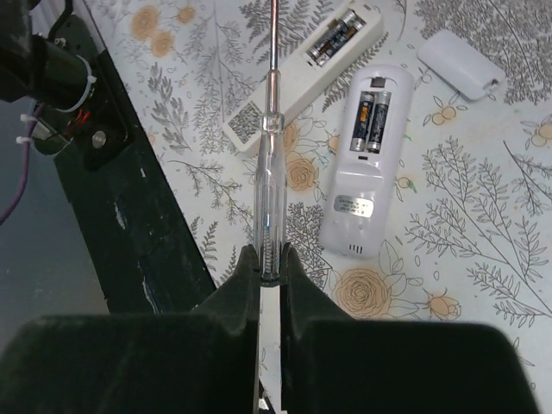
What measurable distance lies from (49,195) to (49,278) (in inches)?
3.81

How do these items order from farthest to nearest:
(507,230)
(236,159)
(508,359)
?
(236,159) > (507,230) > (508,359)

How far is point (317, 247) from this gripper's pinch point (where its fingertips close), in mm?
124

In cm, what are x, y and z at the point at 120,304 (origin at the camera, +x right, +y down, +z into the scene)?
(-15.6, 9.4, 33.7)

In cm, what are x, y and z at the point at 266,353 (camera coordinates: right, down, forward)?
(-0.8, 11.5, 27.3)

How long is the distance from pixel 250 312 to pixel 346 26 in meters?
0.250

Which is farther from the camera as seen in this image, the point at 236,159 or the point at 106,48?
the point at 106,48

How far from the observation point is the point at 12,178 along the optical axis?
428mm

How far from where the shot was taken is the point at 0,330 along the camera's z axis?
40.5cm

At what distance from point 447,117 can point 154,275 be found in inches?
11.26

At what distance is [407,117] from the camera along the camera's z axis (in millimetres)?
252

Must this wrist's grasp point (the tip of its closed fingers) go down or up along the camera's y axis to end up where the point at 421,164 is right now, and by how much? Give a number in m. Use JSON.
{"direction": "up", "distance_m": 0.053}

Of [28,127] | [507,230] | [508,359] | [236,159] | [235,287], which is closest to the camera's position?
[508,359]

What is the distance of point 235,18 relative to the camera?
321 mm

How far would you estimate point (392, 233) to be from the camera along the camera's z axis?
0.813 ft

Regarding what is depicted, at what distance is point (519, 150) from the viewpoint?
223 millimetres

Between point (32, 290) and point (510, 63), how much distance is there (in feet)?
1.676

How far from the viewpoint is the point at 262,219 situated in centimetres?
13.8

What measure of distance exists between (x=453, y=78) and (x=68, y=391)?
27.5 cm

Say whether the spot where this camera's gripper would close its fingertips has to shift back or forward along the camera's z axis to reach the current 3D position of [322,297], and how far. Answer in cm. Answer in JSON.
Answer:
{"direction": "back", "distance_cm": 5.8}

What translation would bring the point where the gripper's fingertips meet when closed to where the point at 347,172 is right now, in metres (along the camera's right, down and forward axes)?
(0.052, -0.047, 0.094)

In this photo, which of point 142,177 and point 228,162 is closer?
point 228,162

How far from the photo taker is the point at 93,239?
1.187ft

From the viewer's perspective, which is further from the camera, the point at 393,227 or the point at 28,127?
the point at 28,127

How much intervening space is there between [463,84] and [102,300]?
37.7 cm

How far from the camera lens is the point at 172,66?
34.5 cm

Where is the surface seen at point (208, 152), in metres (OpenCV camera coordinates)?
(-0.063, -0.055, 0.317)
